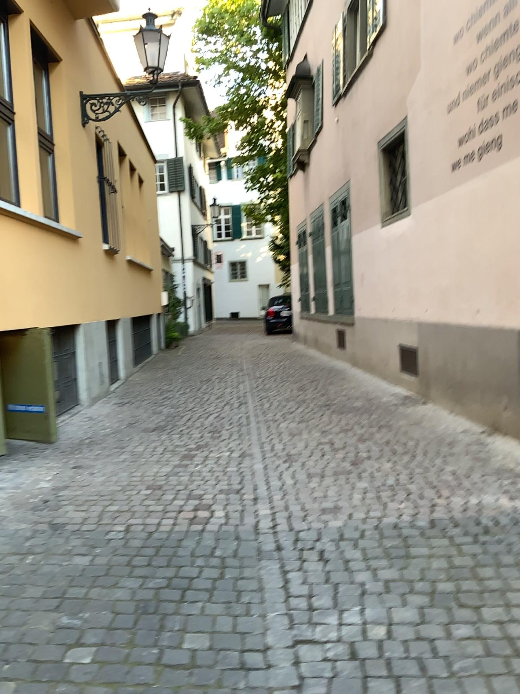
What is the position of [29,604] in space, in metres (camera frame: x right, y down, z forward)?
(-0.97, 1.12, 2.46)

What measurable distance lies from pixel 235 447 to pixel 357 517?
1.70 meters

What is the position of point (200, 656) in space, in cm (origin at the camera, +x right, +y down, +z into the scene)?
(-22, 117, 215)

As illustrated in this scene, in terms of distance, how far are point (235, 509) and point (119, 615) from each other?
4.19 feet

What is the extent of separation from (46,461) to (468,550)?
10.5 ft

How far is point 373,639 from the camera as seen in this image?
2201 mm

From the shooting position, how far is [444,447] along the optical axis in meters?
4.53

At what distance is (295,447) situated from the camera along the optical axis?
15.8 ft

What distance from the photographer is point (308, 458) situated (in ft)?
14.8

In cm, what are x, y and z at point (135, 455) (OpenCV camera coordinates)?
(-100, 94, 472)

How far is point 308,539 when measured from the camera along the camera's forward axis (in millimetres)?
3127

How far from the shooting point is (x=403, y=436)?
4875 mm

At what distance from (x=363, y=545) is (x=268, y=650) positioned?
1005 mm

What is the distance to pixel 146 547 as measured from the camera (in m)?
3.04

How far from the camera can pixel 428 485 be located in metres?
3.79

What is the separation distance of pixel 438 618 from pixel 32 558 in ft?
6.37

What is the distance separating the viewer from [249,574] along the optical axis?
9.07 ft
